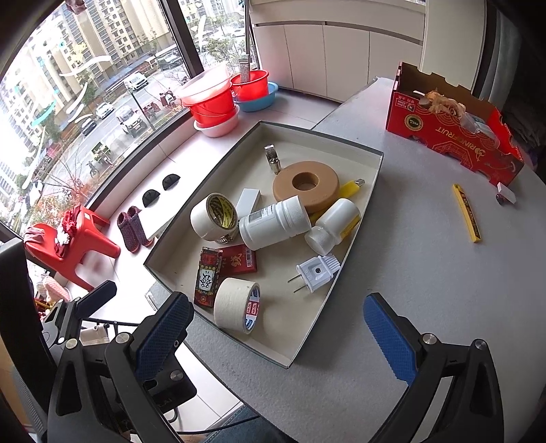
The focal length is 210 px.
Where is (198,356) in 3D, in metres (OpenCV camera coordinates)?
(-0.089, 0.144, 0.204)

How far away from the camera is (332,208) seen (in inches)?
8.65

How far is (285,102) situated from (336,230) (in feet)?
4.88

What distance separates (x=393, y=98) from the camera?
0.841ft

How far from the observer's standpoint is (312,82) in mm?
1164

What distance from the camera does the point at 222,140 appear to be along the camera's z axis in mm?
1245

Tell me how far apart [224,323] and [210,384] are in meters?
0.72

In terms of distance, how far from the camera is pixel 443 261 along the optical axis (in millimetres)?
204

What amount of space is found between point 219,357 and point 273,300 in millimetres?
91

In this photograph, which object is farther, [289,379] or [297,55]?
[297,55]

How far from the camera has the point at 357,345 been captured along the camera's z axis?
0.609 feet

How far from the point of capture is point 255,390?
17.8cm

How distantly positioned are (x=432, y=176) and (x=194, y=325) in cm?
40.6

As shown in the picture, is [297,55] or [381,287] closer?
[381,287]

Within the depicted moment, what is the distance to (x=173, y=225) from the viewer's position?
250 millimetres

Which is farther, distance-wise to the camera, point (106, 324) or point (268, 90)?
point (268, 90)

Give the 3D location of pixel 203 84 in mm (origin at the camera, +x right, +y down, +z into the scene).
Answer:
(-403, -830, 910)

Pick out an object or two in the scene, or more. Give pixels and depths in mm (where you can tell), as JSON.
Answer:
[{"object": "shallow grey box lid", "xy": [375, 160]}, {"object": "red cardboard box", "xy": [454, 133]}, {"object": "yellow cutter", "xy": [466, 213]}, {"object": "tan ring", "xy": [307, 186]}, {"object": "masking tape roll", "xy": [235, 307], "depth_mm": 171}, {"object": "hose clamp", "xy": [272, 157], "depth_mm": 272}]
